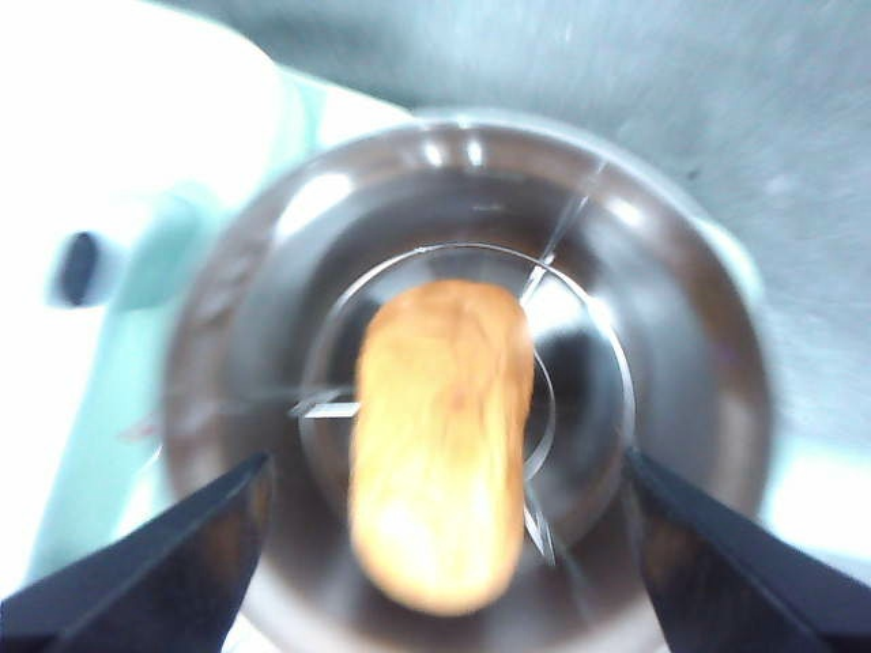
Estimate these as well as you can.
What gripper opening do I need for the orange-brown potato? (Unit: cm)
about 4.8 centimetres
Report the longest visible dimension of the orange-brown potato. (Unit: cm)
about 9.6 centimetres
